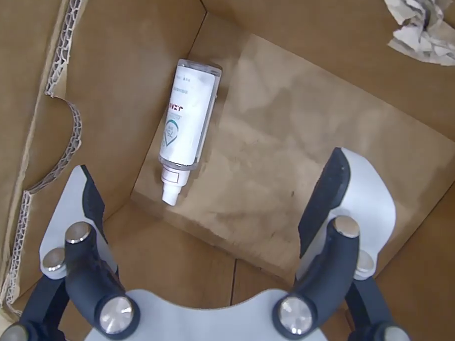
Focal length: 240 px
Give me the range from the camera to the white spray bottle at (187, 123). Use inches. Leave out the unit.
8.2
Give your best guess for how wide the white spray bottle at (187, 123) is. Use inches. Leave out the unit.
1.5
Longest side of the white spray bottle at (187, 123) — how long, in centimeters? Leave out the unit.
13.9
